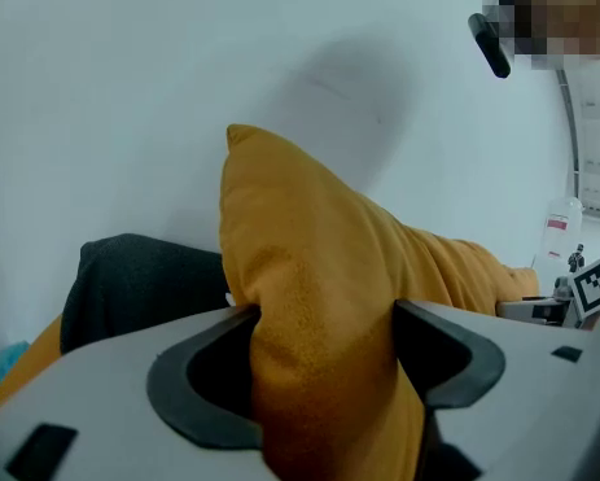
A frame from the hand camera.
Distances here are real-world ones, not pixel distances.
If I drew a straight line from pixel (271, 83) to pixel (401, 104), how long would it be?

roughly 0.219 m

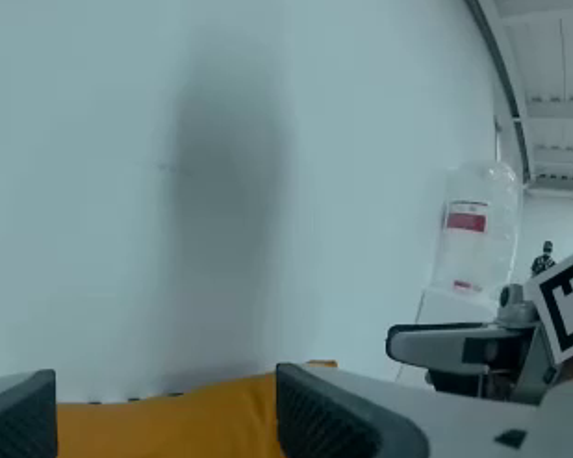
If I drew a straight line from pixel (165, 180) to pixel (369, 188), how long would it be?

roughly 0.529 m

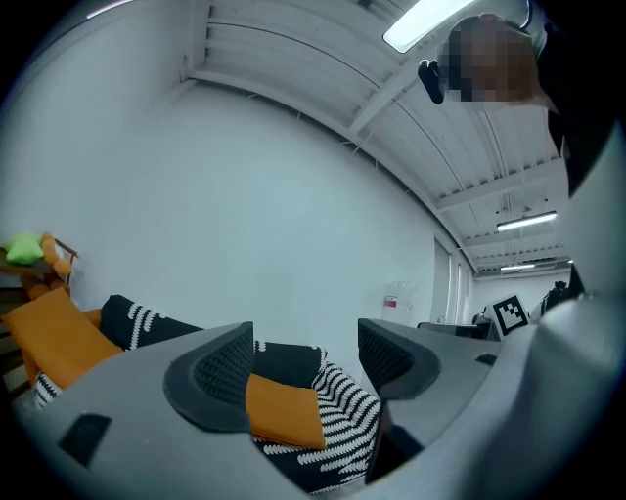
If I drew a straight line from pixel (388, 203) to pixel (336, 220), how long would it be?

roughly 0.843 m

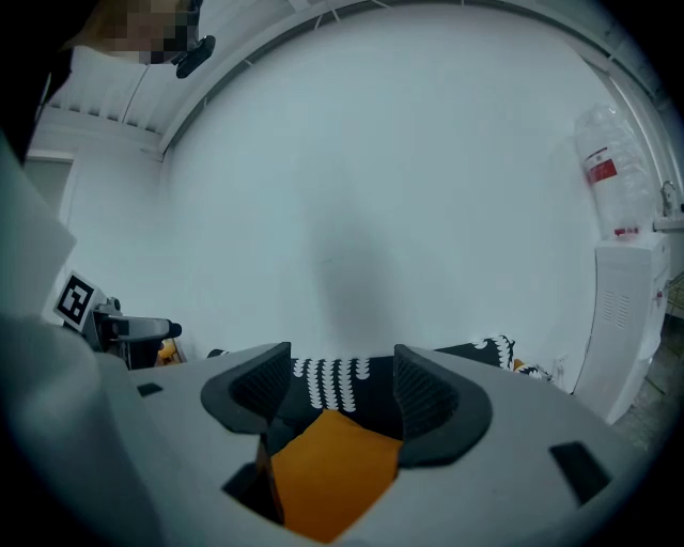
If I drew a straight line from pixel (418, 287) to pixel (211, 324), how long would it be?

roughly 1.007 m

